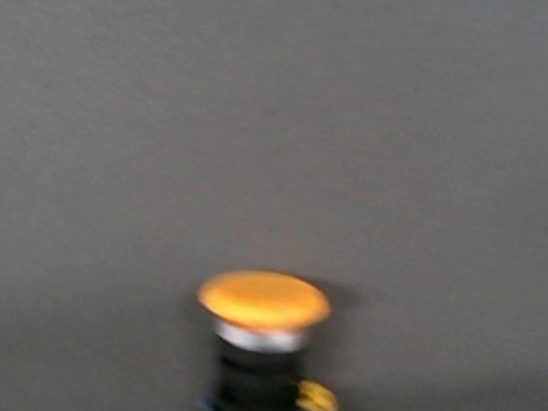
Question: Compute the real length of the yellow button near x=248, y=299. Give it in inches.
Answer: Roughly 1.6 inches at its longest.

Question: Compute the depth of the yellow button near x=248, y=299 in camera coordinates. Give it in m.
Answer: Around 0.241 meters.

